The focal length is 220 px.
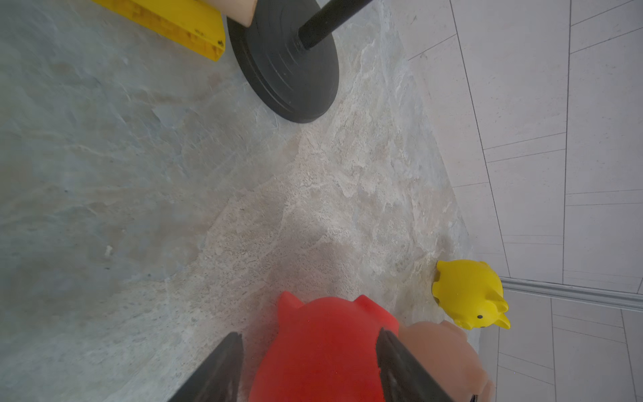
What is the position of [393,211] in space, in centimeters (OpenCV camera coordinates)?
(11.7, 0.1, 32.3)

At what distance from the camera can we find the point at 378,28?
0.310 metres

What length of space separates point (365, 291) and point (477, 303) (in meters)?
0.244

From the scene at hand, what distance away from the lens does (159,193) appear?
0.420ft

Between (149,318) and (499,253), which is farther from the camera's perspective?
(499,253)

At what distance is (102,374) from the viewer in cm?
10.9

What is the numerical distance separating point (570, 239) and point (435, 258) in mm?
407

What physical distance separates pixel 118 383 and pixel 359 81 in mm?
318

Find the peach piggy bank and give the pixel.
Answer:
(441, 351)

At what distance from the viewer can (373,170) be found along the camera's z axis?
0.289 meters

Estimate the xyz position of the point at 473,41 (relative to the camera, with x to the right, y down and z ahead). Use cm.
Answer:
(25.3, -24.9, 35.1)

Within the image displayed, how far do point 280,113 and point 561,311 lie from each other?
991 millimetres

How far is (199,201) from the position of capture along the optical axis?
14.3 cm

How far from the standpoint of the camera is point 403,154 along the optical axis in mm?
350

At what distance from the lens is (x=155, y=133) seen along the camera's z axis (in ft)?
0.418

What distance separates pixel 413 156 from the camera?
382mm

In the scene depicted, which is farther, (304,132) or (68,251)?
(304,132)
